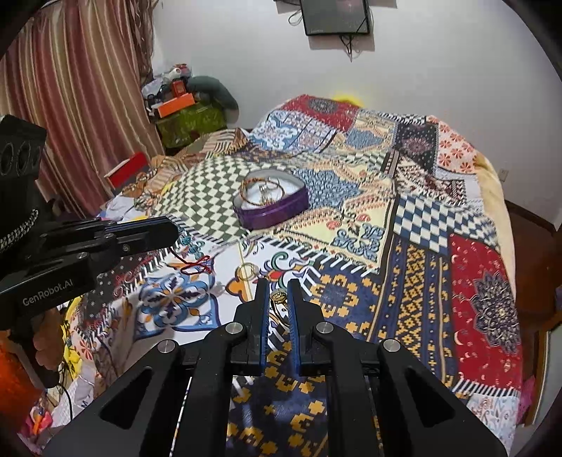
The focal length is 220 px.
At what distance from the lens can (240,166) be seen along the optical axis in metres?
0.39

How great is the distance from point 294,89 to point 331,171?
1.29 m

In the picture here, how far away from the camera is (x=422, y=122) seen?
20.33 inches

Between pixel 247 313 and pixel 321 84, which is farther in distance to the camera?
pixel 321 84

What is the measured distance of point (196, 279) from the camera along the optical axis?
0.655 feet

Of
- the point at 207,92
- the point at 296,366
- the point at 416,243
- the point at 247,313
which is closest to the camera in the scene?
the point at 296,366

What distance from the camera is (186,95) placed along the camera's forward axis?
4.083 feet

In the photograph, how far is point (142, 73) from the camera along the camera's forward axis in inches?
52.85

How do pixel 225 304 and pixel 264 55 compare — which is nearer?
pixel 225 304

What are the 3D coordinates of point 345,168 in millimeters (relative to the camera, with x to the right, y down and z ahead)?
(127, -113, 360)

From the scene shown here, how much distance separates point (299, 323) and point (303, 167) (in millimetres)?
318

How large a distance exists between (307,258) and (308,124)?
0.51m

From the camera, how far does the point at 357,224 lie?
23.1 centimetres

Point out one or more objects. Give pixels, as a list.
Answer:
- red thread bracelet [198,263]
- orange sleeve [14,380]
- gold ring [278,296]

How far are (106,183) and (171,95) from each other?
86.3 centimetres

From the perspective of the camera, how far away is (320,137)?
55.9 centimetres

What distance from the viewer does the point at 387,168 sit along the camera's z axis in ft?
1.21

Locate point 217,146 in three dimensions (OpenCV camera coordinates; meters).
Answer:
(-0.296, -0.452, 1.053)
